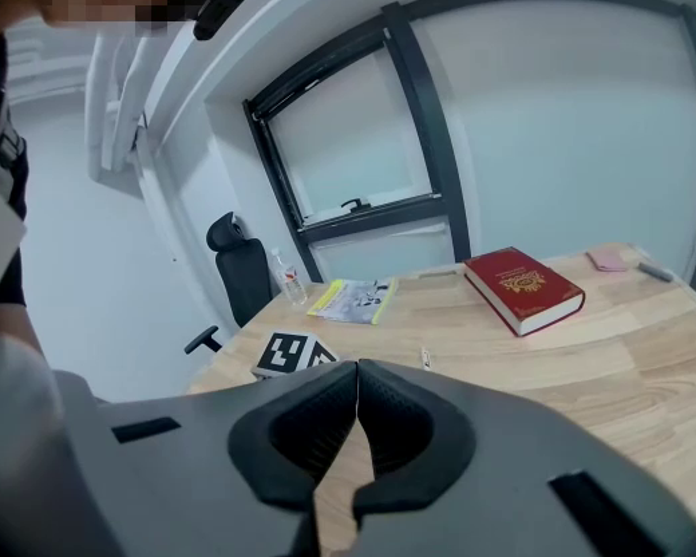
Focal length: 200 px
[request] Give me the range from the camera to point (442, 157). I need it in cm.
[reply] Its depth is about 67 centimeters.
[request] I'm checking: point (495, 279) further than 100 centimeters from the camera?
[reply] no
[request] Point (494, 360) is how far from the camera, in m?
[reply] Roughly 0.30 meters.
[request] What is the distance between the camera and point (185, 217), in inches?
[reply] It's roughly 51 inches from the lens.
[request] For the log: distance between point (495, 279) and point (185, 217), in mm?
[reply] roughly 1899 millimeters
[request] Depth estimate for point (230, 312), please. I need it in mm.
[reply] It's about 1498 millimeters away.
